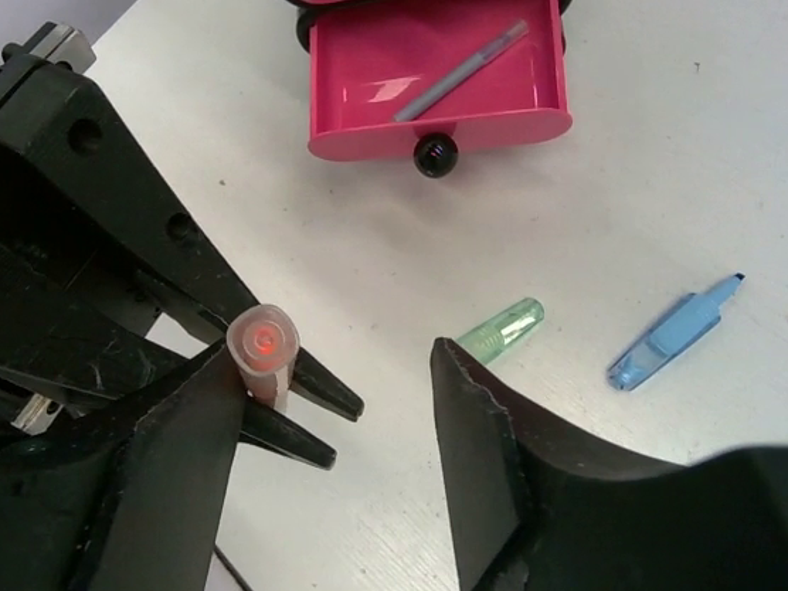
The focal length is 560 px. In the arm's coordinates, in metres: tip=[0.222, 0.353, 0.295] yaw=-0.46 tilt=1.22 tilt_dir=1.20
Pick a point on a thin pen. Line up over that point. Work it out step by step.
Thin pen: pixel (462, 71)
Spot straight below the gripper: (443, 429)
Error right in the picture ≈ 0.031 m
Error up in the picture ≈ 0.241 m
Picture right, in the arm's axes = (cos(yaw), sin(yaw)) = (cos(-0.46), sin(-0.46)) = (0.896, -0.444)
Picture up, in the arm's axes = (-sin(yaw), cos(yaw)) = (0.444, 0.896)
Move = error right · picture right + error up · picture up = 0.031 · (0.896, -0.444) + 0.241 · (0.444, 0.896) = (0.135, 0.202) m
New position = tip + move = (0.222, 0.353) + (0.135, 0.202) = (0.357, 0.555) m
Distance to move = √(0.135² + 0.202²) = 0.243 m
Lined up already (within 0.02 m)? 0.243 ≥ 0.02, so no
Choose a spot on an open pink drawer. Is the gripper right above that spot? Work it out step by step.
Open pink drawer: pixel (349, 70)
Spot straight below the gripper: (443, 429)
Error right in the picture ≈ -0.052 m
Error up in the picture ≈ 0.259 m
Picture right, in the arm's axes = (cos(yaw), sin(yaw)) = (cos(-0.46), sin(-0.46)) = (0.896, -0.444)
Picture up, in the arm's axes = (-sin(yaw), cos(yaw)) = (0.444, 0.896)
Move = error right · picture right + error up · picture up = -0.052 · (0.896, -0.444) + 0.259 · (0.444, 0.896) = (0.068, 0.255) m
New position = tip + move = (0.222, 0.353) + (0.068, 0.255) = (0.290, 0.608) m
Distance to move = √(0.068² + 0.255²) = 0.264 m
Lined up (within 0.02 m)? 0.264 ≥ 0.02, so no
